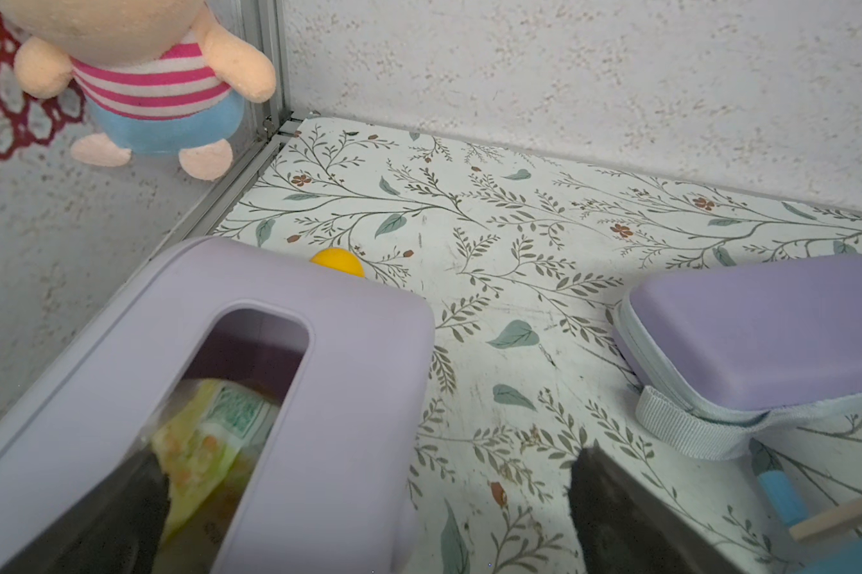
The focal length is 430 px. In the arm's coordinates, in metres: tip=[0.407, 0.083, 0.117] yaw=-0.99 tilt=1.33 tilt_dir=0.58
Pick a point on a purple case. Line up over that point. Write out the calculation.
Purple case: pixel (787, 341)
Where the gripper would land: (377, 497)
Offset right in the image ≈ 0.193 m
Offset up in the image ≈ 0.081 m
Image right, in the arm's axes = (cos(yaw), sin(yaw)) = (cos(-0.99), sin(-0.99)) = (0.549, -0.836)
Image up, in the arm's axes = (-sin(yaw), cos(yaw)) = (0.836, 0.549)
Move = offset right × image right + offset up × image up = 0.193 × (0.549, -0.836) + 0.081 × (0.836, 0.549) = (0.174, -0.117) m
Target = tip + move = (0.407, 0.083) + (0.174, -0.117) = (0.581, -0.034) m
Length of the move = √(0.174² + (-0.117)²) = 0.210 m
Already lined up (within 0.02 m)? 0.210 ≥ 0.02, so no
